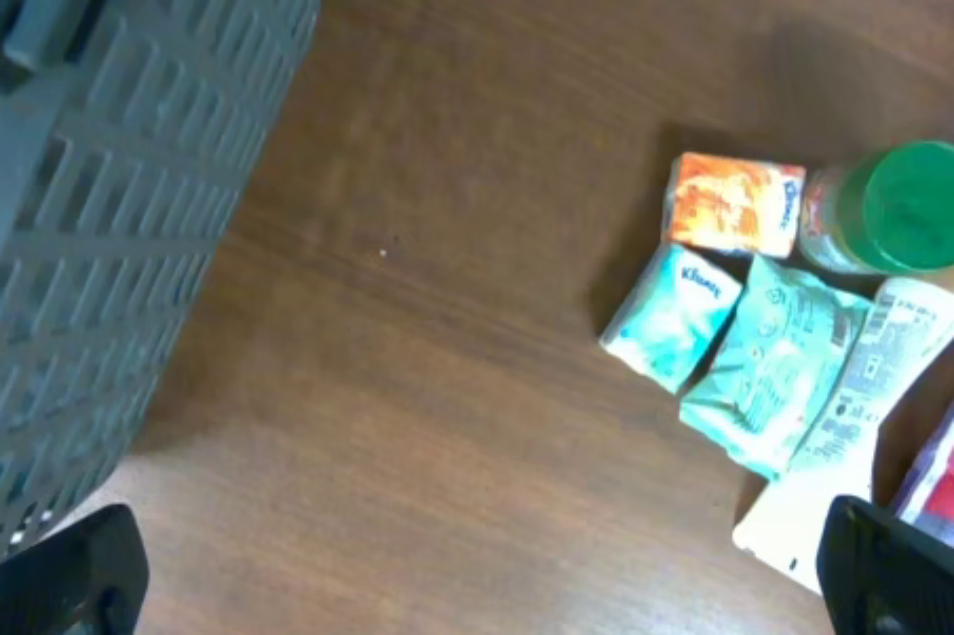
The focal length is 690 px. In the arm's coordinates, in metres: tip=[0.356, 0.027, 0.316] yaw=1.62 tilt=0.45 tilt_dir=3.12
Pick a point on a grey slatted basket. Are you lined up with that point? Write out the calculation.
Grey slatted basket: pixel (62, 212)
Going straight down, the gripper lands at: (469, 346)
Gap right in the image: about -0.122 m
Gap up in the image: about 0.057 m
Image right, in the arm's axes = (cos(yaw), sin(yaw)) = (cos(1.62), sin(1.62)) = (-0.049, 0.999)
Image up, in the arm's axes = (-sin(yaw), cos(yaw)) = (-0.999, -0.049)
Move = gap right * image right + gap up * image up = -0.122 * (-0.049, 0.999) + 0.057 * (-0.999, -0.049) = (-0.051, -0.125) m
Goal = tip + move = (0.356, 0.027) + (-0.051, -0.125) = (0.305, -0.098) m
Length of the move = sqrt((-0.051)^2 + (-0.125)^2) = 0.135 m
Lined up (within 0.02 m)? 0.135 >= 0.02, so no
